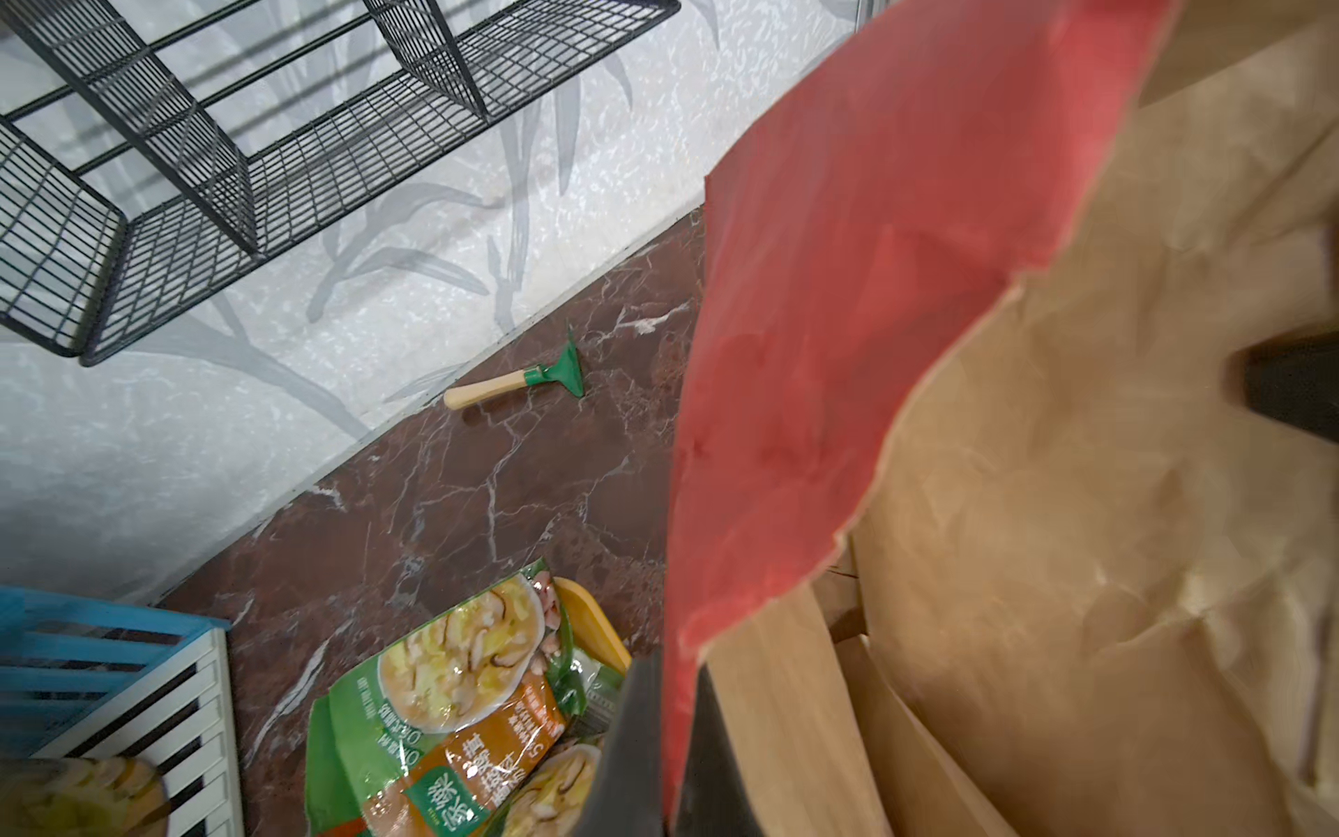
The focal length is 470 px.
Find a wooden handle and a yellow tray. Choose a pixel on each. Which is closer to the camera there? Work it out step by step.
Wooden handle: at (471, 393), depth: about 50.3 cm
Yellow tray: at (597, 637), depth: about 34.0 cm
Compare the depths: 34.0 < 50.3
Answer: yellow tray
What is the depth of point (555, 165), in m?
0.505
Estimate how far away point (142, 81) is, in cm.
29.0
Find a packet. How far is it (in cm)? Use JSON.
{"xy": [434, 727], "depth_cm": 28.7}
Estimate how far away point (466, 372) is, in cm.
55.9
